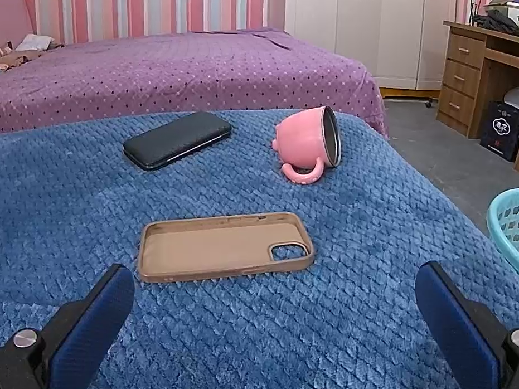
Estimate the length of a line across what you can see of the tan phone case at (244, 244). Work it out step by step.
Actual span ~ 15.3 cm
Edge pixels: (139, 253), (310, 239)
Span in pixels = sqrt((310 - 139)**2 + (253 - 239)**2) = 172 px
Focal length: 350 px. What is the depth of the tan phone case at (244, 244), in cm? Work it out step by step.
Distance from the camera = focal length * actual span / span in pixels = 350 * 15.3 / 172 = 31.1 cm
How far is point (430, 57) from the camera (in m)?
2.673
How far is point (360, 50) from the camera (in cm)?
255.2
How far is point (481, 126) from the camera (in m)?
1.990
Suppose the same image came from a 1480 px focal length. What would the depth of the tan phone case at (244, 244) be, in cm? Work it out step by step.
Distance from the camera = focal length * actual span / span in pixels = 1480 * 15.3 / 172 = 131.7 cm
